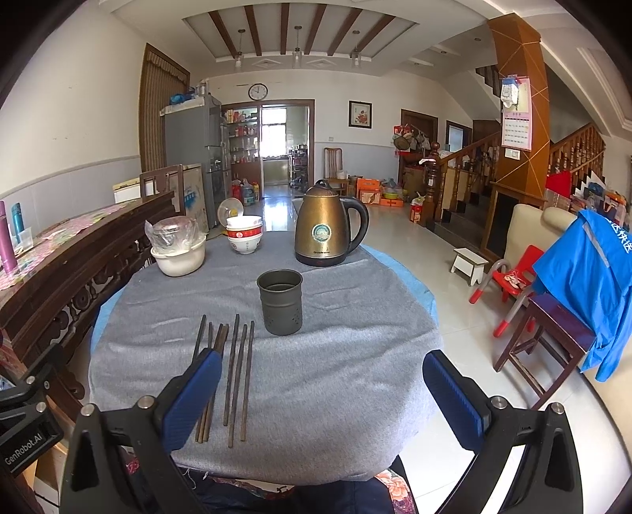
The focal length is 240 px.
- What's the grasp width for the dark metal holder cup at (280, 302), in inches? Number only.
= 2.8
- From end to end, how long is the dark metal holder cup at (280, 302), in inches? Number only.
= 4.9
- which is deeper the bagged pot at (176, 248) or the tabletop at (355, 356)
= bagged pot
